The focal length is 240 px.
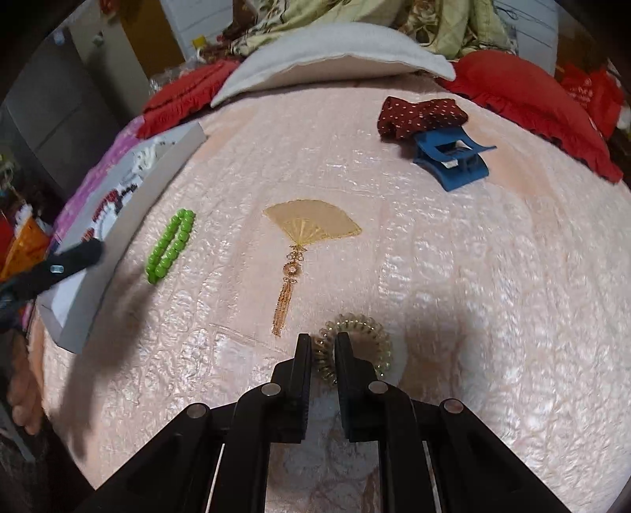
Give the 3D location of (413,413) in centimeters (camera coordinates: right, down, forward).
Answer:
(3.0, 4.2, 6.4)

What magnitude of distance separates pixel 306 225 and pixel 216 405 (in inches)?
5.28

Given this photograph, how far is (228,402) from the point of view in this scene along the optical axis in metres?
0.121

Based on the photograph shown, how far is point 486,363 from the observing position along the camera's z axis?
0.343 feet

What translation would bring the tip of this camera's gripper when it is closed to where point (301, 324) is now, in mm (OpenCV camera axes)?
(-10, -11, 8)

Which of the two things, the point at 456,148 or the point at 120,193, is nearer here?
the point at 456,148

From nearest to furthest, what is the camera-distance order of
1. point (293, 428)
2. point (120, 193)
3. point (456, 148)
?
point (293, 428), point (456, 148), point (120, 193)

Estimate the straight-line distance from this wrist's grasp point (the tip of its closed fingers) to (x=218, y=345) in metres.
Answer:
0.064

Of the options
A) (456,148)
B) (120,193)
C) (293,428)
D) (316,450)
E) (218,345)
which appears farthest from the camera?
(120,193)

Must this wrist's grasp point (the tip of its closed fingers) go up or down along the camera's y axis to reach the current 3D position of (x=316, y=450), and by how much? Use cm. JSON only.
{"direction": "down", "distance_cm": 5.0}

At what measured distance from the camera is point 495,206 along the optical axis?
15.1cm

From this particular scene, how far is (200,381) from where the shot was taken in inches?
5.08

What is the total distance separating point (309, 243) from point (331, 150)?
0.375ft

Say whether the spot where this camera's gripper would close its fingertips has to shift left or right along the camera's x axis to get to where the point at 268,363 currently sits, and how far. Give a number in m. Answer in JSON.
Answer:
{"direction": "left", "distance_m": 0.028}

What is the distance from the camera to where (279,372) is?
93 millimetres

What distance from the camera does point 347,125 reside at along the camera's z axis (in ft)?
0.773

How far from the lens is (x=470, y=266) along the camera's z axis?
13.3cm

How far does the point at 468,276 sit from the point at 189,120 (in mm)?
540

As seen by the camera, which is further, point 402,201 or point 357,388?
point 402,201

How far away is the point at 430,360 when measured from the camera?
0.372 ft

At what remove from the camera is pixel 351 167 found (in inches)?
7.71

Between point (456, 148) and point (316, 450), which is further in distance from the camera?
point (456, 148)

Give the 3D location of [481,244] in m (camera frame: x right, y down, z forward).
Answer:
(0.113, -0.025, 0.139)

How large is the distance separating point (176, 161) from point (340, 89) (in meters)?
0.272

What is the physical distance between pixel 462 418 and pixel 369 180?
0.178m

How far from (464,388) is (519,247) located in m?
0.111

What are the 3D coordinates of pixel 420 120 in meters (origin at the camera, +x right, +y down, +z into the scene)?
(0.081, -0.124, 0.148)
